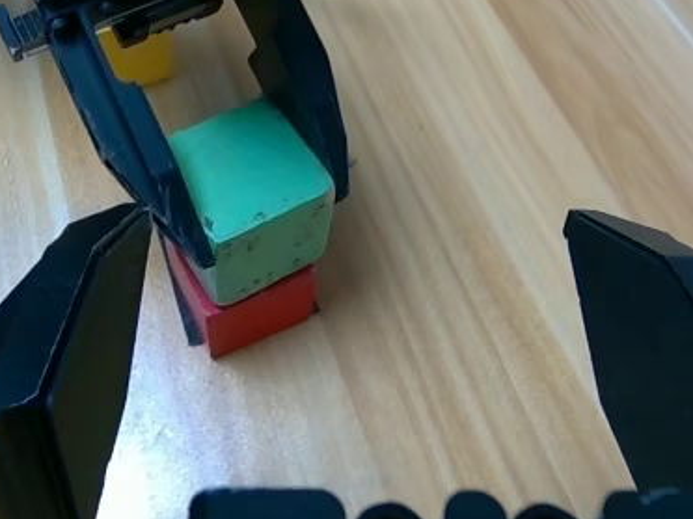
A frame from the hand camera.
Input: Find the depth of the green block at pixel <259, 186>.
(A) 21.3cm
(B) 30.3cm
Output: A
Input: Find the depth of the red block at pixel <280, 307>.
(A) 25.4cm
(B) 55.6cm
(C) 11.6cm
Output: A
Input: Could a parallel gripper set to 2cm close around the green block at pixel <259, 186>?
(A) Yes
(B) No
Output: B
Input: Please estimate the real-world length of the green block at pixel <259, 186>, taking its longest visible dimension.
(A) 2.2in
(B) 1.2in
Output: A
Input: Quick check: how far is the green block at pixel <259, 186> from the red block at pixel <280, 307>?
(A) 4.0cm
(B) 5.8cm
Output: B
